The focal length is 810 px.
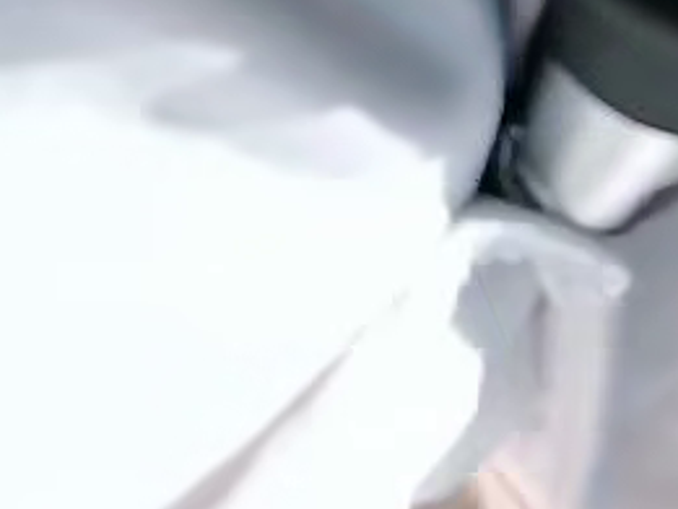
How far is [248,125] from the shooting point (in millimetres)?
80

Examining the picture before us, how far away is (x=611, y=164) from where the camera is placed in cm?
7.9

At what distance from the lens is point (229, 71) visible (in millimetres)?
77

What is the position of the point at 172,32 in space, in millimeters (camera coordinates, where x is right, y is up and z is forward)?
(-16, 21, 76)

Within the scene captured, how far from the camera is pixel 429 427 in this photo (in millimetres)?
108

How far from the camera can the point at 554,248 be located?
0.300 feet

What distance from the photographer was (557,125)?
0.08 m

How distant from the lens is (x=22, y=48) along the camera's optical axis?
2.98 inches

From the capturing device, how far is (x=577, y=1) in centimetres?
6.8

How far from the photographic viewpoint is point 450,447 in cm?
11.3

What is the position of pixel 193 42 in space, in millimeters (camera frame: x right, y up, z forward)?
(-14, 20, 76)
